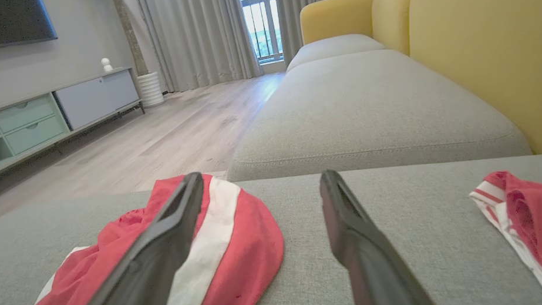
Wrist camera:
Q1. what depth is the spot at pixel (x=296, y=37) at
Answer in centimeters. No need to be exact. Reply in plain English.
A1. The depth is 348 cm.

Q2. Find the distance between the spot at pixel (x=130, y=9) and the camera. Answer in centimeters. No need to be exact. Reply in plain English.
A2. Around 338 cm.

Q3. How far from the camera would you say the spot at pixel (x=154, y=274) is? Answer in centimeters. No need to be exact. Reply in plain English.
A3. It's about 7 cm away.

